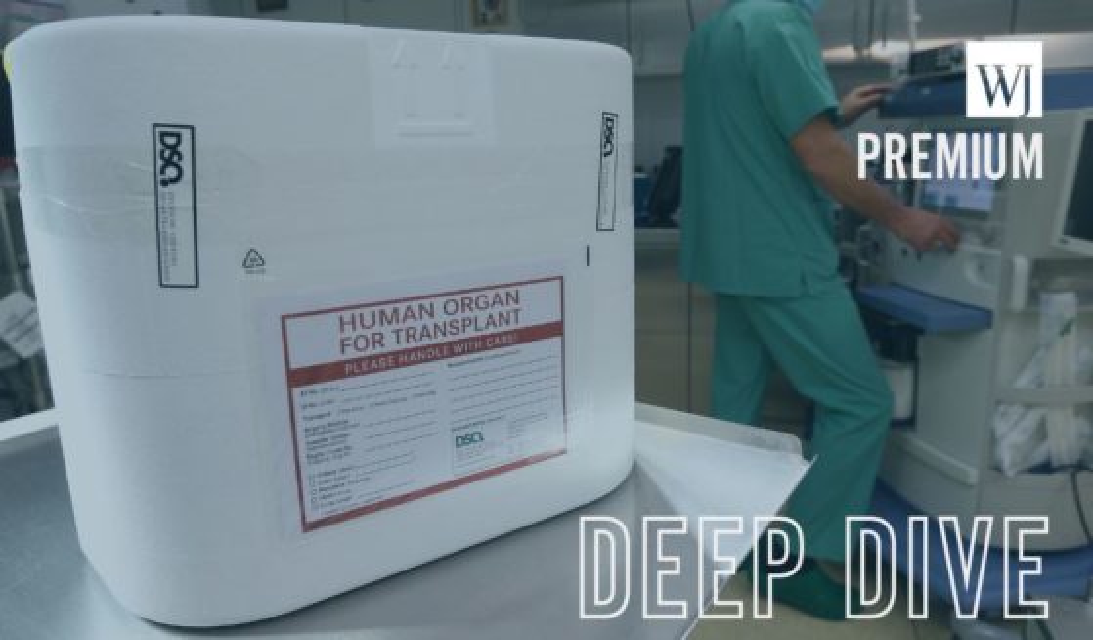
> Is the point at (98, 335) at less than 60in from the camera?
Yep.
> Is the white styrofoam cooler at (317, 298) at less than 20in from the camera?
Nope.
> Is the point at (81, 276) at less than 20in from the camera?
Nope.
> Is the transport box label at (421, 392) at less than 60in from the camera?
Yep.
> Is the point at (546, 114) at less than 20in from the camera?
Nope.
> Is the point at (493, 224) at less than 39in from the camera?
Yep.
